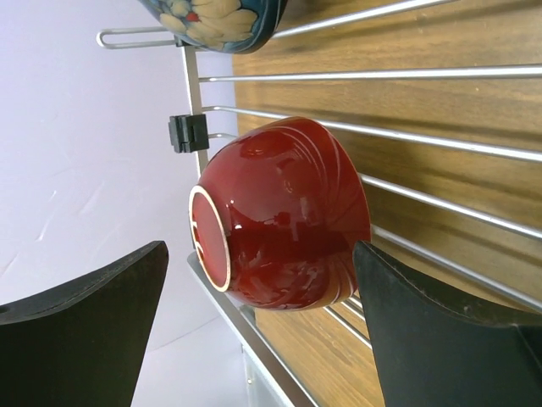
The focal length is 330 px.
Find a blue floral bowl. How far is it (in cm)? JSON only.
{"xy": [223, 25], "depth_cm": 17.6}
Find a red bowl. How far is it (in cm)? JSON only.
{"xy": [279, 211], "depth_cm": 15.2}
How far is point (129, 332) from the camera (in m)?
0.112
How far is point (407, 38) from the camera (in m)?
0.168
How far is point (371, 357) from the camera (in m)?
0.262
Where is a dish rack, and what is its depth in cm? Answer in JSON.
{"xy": [284, 385], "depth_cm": 17.9}
